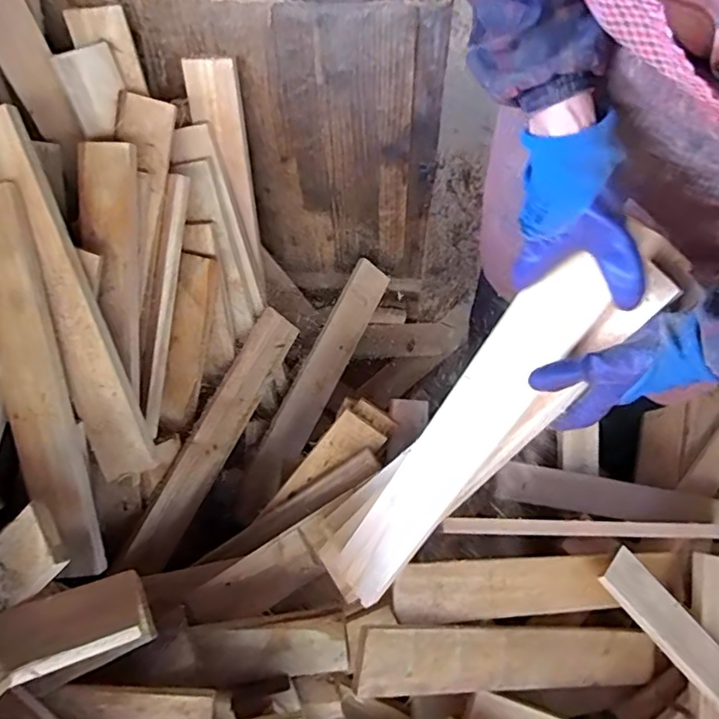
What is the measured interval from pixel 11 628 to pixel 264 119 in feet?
2.431

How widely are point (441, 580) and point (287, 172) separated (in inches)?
27.37

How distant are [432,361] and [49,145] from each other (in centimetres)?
80.5

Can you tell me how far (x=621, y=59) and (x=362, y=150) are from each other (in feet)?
1.853

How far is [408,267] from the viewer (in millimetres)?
1148

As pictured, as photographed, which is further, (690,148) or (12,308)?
(12,308)

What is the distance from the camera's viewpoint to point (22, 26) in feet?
2.239

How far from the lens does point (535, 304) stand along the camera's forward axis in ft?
1.557

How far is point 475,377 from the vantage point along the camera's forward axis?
513 millimetres

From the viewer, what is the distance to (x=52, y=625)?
53.1 cm

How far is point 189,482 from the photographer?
2.826ft

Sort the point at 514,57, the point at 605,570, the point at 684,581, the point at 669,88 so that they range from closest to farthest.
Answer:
1. the point at 669,88
2. the point at 514,57
3. the point at 605,570
4. the point at 684,581

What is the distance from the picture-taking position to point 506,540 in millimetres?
778

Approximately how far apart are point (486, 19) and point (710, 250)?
12.04 inches

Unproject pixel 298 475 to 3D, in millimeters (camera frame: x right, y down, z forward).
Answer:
(-91, 172, 803)

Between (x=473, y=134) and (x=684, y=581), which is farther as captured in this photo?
(x=473, y=134)

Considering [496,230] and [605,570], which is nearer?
[496,230]

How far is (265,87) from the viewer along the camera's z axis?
80.1cm

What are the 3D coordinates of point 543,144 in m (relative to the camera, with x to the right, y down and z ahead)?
(0.145, -0.169, 0.422)

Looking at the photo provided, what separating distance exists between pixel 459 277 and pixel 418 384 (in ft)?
0.944

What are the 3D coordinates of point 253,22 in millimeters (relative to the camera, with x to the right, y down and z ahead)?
(-141, -452, 721)

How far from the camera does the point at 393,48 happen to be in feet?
2.438

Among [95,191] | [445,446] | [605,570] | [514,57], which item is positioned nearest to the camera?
[514,57]
